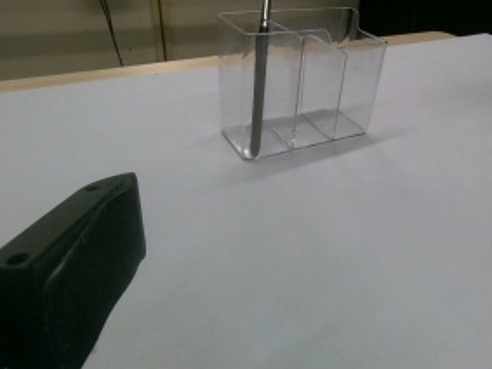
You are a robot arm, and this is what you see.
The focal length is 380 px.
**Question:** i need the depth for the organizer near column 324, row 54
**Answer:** 0.279 m, roughly.

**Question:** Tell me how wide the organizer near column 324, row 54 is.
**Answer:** My estimate is 0.131 m.

